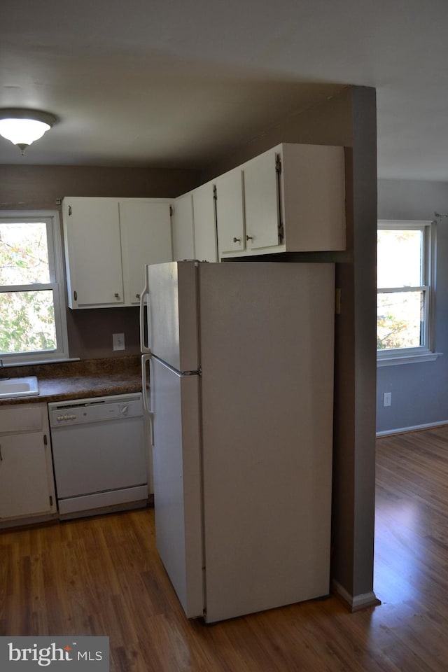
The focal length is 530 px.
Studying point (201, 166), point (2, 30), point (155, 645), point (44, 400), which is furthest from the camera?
point (201, 166)

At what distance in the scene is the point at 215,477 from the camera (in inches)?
92.9

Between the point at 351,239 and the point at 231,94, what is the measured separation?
86 centimetres

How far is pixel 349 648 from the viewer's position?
223cm

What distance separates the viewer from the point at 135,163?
3807 mm

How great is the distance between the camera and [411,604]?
2520 mm

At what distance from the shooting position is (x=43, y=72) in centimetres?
207

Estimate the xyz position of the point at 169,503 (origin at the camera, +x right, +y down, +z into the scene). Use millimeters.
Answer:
(-267, 825, 2611)

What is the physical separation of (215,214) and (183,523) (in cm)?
170

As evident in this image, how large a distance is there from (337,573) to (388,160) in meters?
2.89

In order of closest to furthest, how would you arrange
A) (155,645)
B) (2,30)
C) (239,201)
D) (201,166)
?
(2,30), (155,645), (239,201), (201,166)

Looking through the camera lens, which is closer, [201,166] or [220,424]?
[220,424]

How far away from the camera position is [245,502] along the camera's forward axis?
242 centimetres

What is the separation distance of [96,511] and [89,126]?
7.77ft

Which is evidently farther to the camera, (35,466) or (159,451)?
(35,466)

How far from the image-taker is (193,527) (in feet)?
7.78

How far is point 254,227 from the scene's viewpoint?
8.48 feet

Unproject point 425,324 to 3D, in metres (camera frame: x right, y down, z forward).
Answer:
(1.96, -0.11, 5.15)

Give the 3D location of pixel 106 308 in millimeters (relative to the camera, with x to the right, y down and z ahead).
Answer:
(-872, -204, 3924)

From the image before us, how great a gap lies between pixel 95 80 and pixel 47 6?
0.62 meters

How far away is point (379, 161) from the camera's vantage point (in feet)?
13.0

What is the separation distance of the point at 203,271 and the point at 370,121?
39.6 inches

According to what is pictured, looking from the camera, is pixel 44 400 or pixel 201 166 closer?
pixel 44 400
